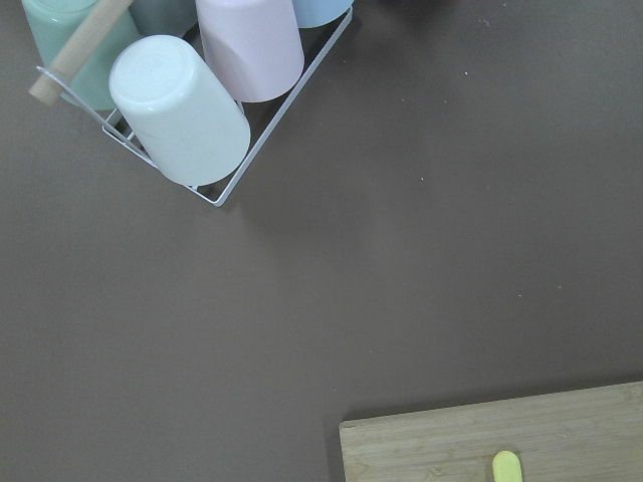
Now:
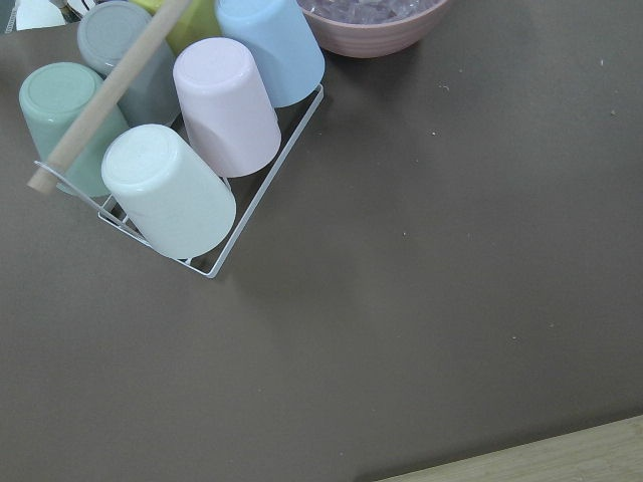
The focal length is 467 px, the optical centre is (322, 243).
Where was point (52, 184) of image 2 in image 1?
[55, 93]
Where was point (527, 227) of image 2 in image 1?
[551, 184]
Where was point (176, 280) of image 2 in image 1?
[181, 205]
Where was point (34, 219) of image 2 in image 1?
[35, 126]
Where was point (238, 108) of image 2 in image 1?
[262, 26]
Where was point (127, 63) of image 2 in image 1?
out of view
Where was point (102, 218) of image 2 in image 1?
[106, 132]
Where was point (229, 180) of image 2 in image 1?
[244, 104]
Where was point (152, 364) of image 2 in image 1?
[153, 287]
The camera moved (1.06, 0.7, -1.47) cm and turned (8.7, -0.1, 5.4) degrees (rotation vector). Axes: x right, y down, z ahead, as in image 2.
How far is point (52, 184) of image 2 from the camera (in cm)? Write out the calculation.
Same point in image 1: (55, 93)
Lens distortion: small
Without the rotation = (55, 93) rotated by (-8.7, 0.1, -5.4) degrees = (55, 193)
Parallax in y = 193 - 184 = 9 px, too small to triangulate
Depth ≈ 29.4 cm
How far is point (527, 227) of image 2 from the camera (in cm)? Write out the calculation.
Same point in image 1: (551, 184)
Lens distortion: small
Without the rotation = (551, 184) rotated by (-8.7, 0.1, -5.4) degrees = (546, 234)
Parallax in x = 546 - 527 = 19 px
Pixels from centre = 546 - 322 = 224 px
Depth = (focal length * move right - pixels from centre * move ahead) / parallax = (467 * 1.06 - 224 * (-1.47)) / 19 = (495.02 - (-329.28)) / 19 = 824.3 / 19 = 43.4 cm
